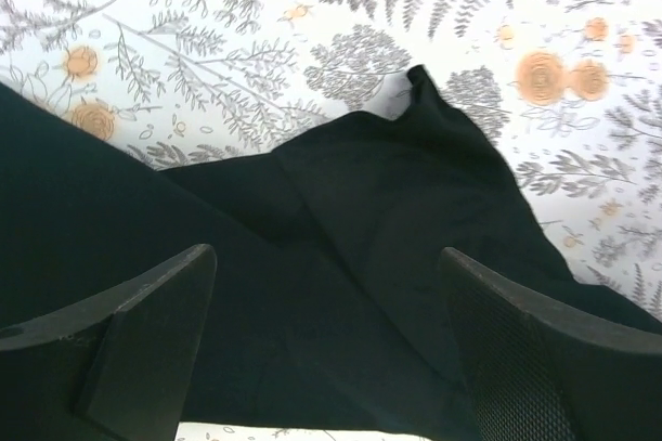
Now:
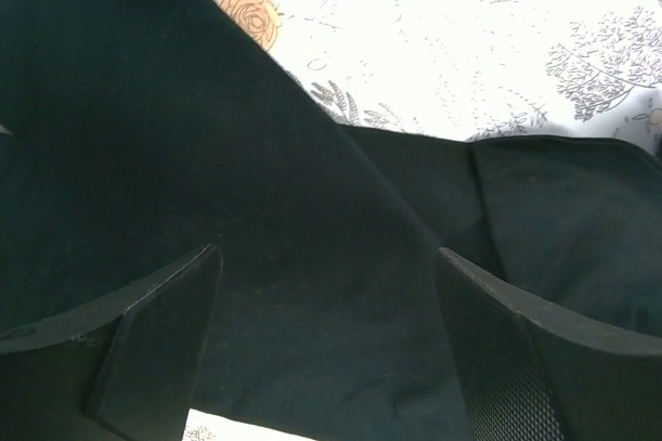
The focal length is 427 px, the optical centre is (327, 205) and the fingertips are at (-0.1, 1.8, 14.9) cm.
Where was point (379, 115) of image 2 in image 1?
[200, 153]
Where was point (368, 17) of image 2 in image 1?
[169, 95]
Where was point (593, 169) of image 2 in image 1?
[374, 139]
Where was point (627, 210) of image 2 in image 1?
[409, 163]
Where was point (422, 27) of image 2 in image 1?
[207, 89]
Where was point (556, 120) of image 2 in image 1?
[334, 115]
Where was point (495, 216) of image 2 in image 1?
[309, 198]
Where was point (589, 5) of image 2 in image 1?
[320, 36]
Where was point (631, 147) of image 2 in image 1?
[403, 117]
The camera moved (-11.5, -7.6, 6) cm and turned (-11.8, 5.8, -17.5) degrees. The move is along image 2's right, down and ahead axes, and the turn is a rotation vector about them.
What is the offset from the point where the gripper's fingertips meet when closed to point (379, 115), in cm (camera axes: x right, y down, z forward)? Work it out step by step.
Match in image 1: (200, 153)
Lens distortion: small
Corrected for the turn = (200, 153) rotated by (11.8, -5.8, 17.5) degrees = (181, 11)
Parallax in x = 181 − 379 = -198 px
Pixels from centre = 181 − 327 = -146 px
Depth = (focal length × move right − pixels from centre × move ahead) ÷ parallax = (427 × (-11.5) − (-146) × 6) ÷ (-198) = (-4910.5 − (-876)) ÷ (-198) = -4034.5 ÷ (-198) = 20.4 cm
Right of the camera = (x − centre x) × depth ÷ focal length = (379 − 327) × 20.4 ÷ 427 = 2.5 cm
Down from the camera = (y − centre y) × depth ÷ focal length = (115 − 205) × 20.4 ÷ 427 = -4.3 cm
From the fingertips = (right, down, depth) − fingertips = (2.5, -4.3, 20.4) − (-0.1, 1.8, 14.9) = (2.6, -6.1, 5.5) cm
Between the fingers? no
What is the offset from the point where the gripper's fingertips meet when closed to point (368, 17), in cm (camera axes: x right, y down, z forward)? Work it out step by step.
Match in image 1: (169, 95)
Lens distortion: small
Corrected for the turn = (169, 95) rotated by (11.8, -5.8, 17.5) degrees = (162, -69)
Parallax in x = 162 − 368 = -206 px
Pixels from centre = 162 − 327 = -165 px
Depth = (focal length × move right − pixels from centre × move ahead) ÷ parallax = (427 × (-11.5) − (-165) × 6) ÷ (-206) = (-4910.5 − (-990)) ÷ (-206) = -3920.5 ÷ (-206) = 19.0 cm
Right of the camera = (x − centre x) × depth ÷ focal length = (368 − 327) × 19.0 ÷ 427 = 1.8 cm
Down from the camera = (y − centre y) × depth ÷ focal length = (17 − 205) × 19.0 ÷ 427 = -8.4 cm
From the fingertips = (right, down, depth) − fingertips = (1.8, -8.4, 19.0) − (-0.1, 1.8, 14.9) = (1.9, -10.2, 4.1) cm
Between the fingers? no
